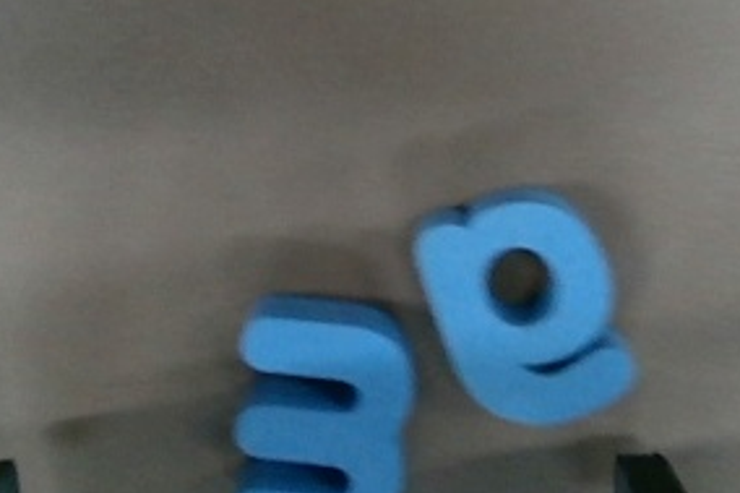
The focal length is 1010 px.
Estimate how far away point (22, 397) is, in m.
0.148
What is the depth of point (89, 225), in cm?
14.1
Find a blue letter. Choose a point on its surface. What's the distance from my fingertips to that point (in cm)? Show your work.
Where the fingertips would meet: pixel (320, 473), depth ≈ 16.4 cm
Blue letter: pixel (545, 361), depth ≈ 13.4 cm
Forward = object depth - fingertip depth = 13.4 - 16.4 = -3.0 cm
Right of the fingertips ≈ 3.2 cm
Down from the fingertips ≈ -2.6 cm
Total distance = √(forward² + right² + down²) = √((-3.0)² + 3.2² + (-2.6)²) = 5.1 cm
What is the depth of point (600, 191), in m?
0.137
